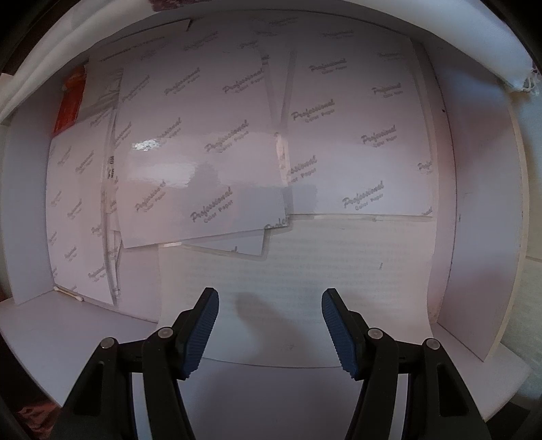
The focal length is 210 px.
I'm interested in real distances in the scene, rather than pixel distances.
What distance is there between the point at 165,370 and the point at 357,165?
0.487 ft

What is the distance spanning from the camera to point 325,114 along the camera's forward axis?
0.413ft

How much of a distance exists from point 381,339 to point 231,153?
13.3cm

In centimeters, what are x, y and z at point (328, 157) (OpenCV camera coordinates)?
(3.7, -4.1, 12.9)

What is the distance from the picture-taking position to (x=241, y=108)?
0.418ft

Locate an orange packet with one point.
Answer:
(68,104)

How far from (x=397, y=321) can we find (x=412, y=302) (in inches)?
0.81

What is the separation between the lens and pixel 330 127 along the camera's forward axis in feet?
0.415

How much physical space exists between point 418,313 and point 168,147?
0.240m

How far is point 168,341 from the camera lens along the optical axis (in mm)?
63

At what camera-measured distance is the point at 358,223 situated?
131 millimetres

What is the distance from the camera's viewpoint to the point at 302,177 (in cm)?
13.1

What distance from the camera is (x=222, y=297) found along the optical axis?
0.139m

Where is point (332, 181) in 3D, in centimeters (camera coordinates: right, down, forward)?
(4.0, -2.5, 13.0)

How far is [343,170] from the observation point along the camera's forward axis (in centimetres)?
12.9
